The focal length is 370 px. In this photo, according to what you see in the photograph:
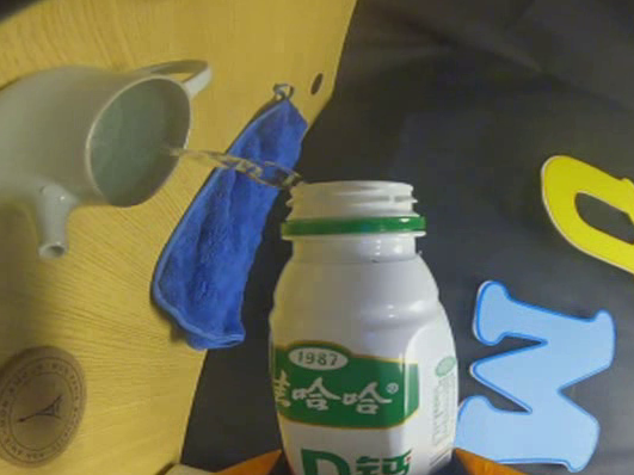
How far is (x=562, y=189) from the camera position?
54.9 cm

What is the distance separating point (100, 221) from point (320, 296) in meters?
0.19

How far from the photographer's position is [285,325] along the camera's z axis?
3.83 inches

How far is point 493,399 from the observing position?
43.2cm

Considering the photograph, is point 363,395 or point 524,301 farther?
point 524,301

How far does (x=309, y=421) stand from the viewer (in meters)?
0.09

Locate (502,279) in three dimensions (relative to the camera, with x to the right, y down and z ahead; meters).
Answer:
(0.282, 0.058, 0.500)

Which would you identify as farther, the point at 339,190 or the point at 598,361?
the point at 598,361

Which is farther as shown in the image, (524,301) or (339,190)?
(524,301)

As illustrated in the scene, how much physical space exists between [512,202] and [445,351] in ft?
1.78

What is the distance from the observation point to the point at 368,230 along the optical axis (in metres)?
0.10

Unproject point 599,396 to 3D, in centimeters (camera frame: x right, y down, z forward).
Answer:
(49.5, 26.6, 41.5)

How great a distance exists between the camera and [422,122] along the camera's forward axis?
0.61 m

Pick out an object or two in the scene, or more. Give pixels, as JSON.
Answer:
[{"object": "tipped water bottle", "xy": [355, 358]}, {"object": "open teapot", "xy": [55, 161]}, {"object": "round coaster", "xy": [35, 406]}]

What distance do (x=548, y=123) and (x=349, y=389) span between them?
774 mm

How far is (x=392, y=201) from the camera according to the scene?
0.10 m

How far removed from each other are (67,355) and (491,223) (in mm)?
573

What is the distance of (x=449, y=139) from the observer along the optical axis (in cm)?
59.5
